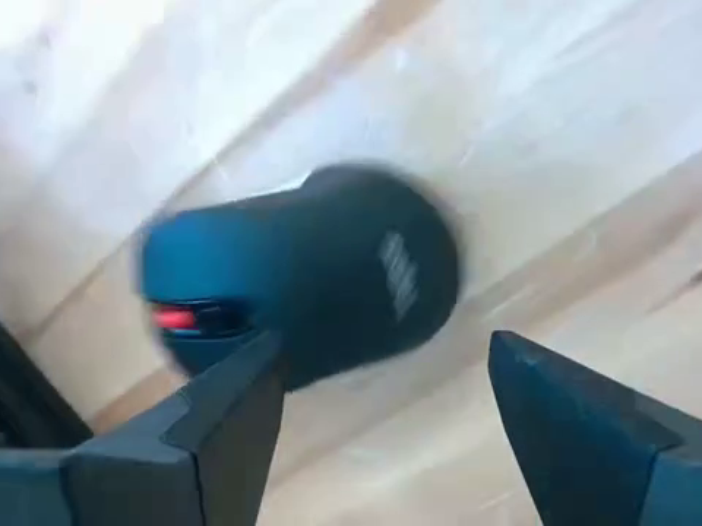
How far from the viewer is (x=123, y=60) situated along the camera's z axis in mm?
157

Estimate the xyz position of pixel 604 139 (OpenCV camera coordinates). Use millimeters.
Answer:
(71, -35, 134)

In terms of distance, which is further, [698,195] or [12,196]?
[12,196]

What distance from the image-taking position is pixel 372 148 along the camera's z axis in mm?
148

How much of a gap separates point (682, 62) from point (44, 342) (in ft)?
0.796

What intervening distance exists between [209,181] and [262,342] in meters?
0.085

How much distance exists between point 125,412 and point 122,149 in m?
0.107

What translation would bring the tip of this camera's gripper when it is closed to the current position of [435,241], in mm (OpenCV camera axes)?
(17, -26, 36)

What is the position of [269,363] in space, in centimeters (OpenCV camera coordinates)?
(-1.5, 1.9, 8.8)

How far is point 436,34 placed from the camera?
0.136 metres

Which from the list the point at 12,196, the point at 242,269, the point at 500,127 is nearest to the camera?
the point at 242,269

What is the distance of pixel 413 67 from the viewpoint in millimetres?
140

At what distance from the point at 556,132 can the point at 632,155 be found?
0.071ft

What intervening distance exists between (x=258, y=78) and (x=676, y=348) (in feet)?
0.502

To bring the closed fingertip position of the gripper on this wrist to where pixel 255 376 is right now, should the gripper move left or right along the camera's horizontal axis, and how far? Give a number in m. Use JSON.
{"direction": "left", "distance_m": 0.024}

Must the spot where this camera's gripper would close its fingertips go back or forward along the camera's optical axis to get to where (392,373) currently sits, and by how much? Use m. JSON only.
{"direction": "forward", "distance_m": 0.055}

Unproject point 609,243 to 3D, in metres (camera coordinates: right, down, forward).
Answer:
(0.076, -0.006, 0.140)

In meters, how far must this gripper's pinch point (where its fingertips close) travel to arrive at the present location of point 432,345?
0.054

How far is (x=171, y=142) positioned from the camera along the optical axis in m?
0.161

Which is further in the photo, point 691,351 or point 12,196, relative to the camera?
point 12,196

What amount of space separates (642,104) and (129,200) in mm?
166

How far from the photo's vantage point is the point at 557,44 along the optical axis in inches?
5.15

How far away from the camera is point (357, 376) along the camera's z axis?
6.60 inches

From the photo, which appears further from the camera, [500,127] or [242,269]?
[500,127]

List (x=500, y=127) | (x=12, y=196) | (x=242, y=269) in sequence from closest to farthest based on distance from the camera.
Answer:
(x=242, y=269) → (x=500, y=127) → (x=12, y=196)

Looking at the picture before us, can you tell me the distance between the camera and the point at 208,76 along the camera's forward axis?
0.153 m

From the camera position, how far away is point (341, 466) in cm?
17.8
